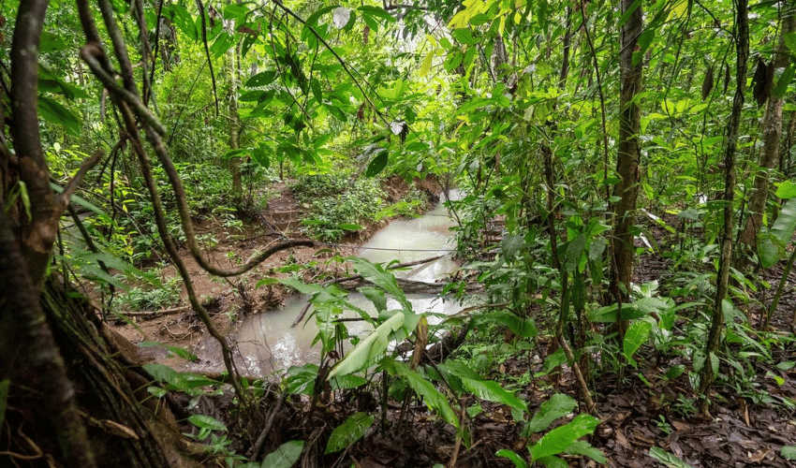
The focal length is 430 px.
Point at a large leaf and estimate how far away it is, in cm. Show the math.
Location: (368, 347)
Edges: (329, 377), (404, 316)
Apparent size = √((404 − 329)² + (377 − 316)²) = 97 px
Actual size ≈ 44.4 cm
Depth = focal length × actual size / apparent size = 430 × 44.4 / 97 = 196.8 cm
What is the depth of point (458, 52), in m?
2.694
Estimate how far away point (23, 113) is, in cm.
148.7
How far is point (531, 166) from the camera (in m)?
2.507
